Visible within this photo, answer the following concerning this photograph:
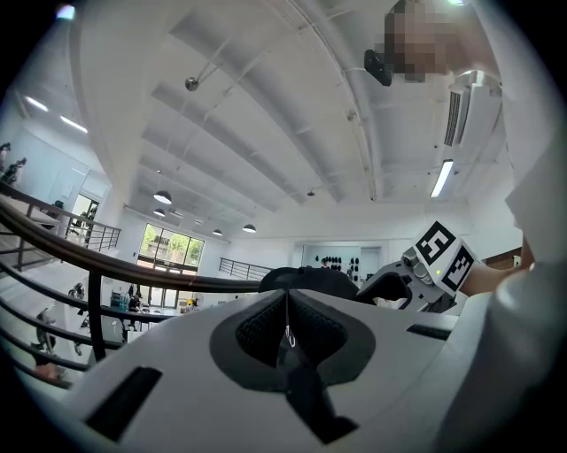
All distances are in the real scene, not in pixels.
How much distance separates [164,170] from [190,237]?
4.08 meters

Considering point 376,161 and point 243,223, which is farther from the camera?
point 243,223

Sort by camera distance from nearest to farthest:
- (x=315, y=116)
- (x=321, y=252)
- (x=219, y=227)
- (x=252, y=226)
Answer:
(x=315, y=116) < (x=252, y=226) < (x=321, y=252) < (x=219, y=227)

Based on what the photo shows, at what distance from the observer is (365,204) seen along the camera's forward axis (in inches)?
158.51

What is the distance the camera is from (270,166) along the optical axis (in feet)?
11.96

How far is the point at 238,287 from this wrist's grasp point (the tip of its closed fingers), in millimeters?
861

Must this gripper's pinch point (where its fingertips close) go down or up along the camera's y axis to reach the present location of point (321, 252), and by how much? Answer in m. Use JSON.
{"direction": "down", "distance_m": 1.208}

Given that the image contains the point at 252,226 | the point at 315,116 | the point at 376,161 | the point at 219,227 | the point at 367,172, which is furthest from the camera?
the point at 219,227

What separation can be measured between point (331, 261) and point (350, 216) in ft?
7.51

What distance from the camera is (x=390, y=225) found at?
11.338 feet

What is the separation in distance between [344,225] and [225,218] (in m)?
5.78

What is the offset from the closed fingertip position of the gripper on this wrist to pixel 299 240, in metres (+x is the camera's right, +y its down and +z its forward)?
(0.588, 0.550, 5.065)

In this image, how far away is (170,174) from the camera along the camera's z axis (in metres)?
3.82

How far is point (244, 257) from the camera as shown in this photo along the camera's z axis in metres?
6.44

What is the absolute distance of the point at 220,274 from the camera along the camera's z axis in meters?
7.16

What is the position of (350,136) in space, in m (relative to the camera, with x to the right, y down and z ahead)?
(1.272, -1.712, 2.161)

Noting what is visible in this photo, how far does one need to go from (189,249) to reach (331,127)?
27.120 feet

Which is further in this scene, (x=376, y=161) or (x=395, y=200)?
(x=395, y=200)

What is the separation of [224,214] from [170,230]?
3130 mm

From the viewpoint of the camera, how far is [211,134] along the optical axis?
2456mm

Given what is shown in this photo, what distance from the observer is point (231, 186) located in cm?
444.5

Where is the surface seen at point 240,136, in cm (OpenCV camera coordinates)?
(-102.4, -205.4, 269.6)

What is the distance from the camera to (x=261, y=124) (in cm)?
233.3

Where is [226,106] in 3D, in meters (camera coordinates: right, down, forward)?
(-1.124, -2.289, 1.954)

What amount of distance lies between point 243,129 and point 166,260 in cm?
748.8

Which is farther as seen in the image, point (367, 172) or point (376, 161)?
point (367, 172)

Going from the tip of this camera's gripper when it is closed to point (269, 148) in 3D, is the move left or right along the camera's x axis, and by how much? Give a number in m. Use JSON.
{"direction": "left", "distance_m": 0.367}
